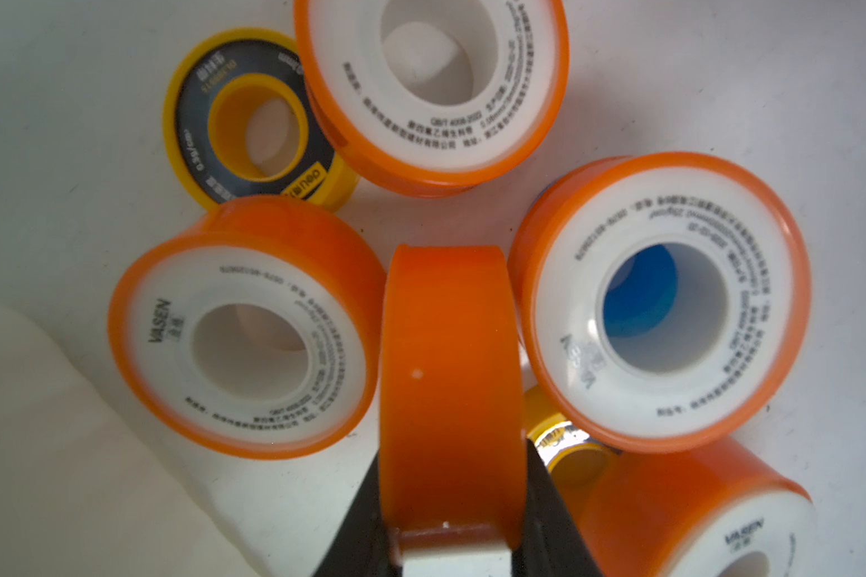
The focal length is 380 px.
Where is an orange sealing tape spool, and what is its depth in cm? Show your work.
Location: (452, 437)
Opposite edges: (380, 401), (522, 401)
Size in pixels = 522 - 380 = 142 px
Actual size ≈ 2.6 cm
Depth = focal length × actual size / size in pixels = 380 × 2.6 / 142 = 7.0 cm
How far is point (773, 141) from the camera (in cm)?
13.0
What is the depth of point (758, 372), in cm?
9.4
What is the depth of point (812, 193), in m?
0.133
